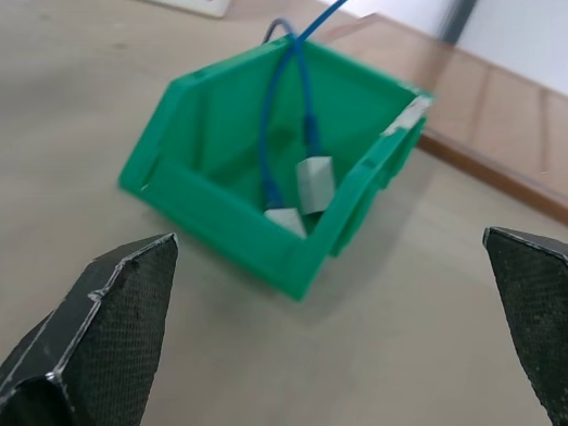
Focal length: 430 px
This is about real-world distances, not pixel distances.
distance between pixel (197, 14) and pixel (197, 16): 0.005 m
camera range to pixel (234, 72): 0.237 m
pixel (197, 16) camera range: 0.510 m
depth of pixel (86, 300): 0.067 m
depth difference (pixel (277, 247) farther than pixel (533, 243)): 0.116 m
